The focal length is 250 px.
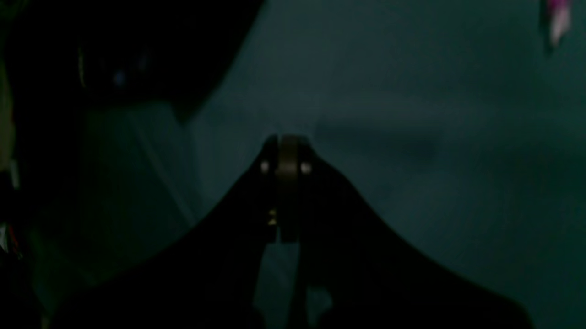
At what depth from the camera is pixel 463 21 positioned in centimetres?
18.2

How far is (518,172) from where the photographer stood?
0.530 ft

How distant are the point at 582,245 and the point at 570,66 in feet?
0.365

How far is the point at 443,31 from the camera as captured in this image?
0.187m

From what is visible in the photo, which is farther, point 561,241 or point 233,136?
point 233,136

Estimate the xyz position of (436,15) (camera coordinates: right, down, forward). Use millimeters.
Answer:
(108, -114, 190)

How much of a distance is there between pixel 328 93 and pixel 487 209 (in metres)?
0.146

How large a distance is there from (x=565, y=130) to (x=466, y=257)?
10.1cm

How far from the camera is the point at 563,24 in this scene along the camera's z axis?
15.8 centimetres

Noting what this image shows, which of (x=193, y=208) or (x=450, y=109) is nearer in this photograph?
(x=450, y=109)

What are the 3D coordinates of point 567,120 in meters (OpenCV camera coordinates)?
(0.171, -0.028, 0.154)

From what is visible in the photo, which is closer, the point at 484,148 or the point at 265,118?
the point at 484,148

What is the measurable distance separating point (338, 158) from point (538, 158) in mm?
130

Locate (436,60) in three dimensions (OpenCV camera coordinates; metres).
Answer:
(0.108, -0.079, 0.189)

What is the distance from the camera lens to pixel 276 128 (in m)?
0.238

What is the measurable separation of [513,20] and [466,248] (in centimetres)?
16.0

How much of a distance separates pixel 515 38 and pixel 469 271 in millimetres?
161

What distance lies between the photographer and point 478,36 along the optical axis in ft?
0.585

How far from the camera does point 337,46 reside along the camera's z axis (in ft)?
0.722

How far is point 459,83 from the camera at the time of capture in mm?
181

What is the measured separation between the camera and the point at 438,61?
0.617 ft
